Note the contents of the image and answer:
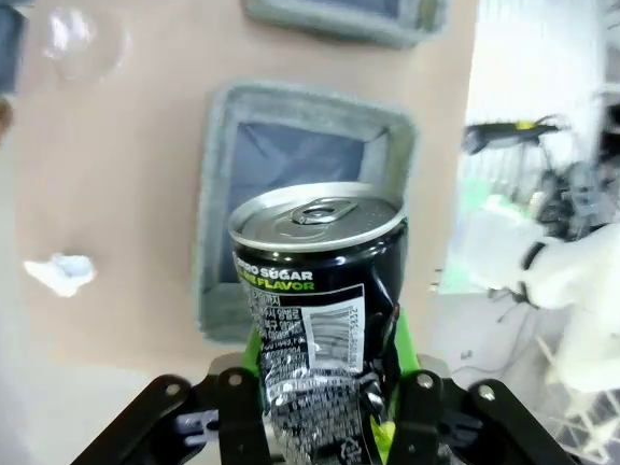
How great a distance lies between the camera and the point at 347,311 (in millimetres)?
105

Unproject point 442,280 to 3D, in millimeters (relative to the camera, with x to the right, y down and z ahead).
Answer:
(268, 96, 755)

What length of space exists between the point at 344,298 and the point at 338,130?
0.391 meters

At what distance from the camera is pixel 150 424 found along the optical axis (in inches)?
3.37

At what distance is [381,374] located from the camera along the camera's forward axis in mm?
118

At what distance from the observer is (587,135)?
755 mm

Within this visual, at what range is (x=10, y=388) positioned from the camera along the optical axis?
1192 millimetres

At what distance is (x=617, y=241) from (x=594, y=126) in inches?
20.90

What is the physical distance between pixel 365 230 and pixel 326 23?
35.8cm

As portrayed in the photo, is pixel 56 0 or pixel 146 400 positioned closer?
pixel 146 400

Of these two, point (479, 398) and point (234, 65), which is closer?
point (479, 398)

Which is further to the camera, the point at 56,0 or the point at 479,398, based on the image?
the point at 56,0

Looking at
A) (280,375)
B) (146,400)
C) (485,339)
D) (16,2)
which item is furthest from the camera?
(485,339)

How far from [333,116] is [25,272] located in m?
0.449

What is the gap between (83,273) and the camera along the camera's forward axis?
0.427 metres

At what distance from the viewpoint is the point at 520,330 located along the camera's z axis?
1.856m

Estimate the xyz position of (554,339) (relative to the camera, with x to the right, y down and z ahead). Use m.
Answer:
(1.437, 0.627, 1.927)

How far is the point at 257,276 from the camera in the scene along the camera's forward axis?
0.106 meters

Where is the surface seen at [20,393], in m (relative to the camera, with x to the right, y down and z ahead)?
(-1.206, 0.668, 1.211)

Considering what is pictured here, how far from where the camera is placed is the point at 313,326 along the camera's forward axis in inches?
4.22

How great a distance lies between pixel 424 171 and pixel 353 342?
0.450m

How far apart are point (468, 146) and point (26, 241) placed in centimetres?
72.3

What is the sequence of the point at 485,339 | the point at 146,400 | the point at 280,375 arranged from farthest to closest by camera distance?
the point at 485,339
the point at 280,375
the point at 146,400
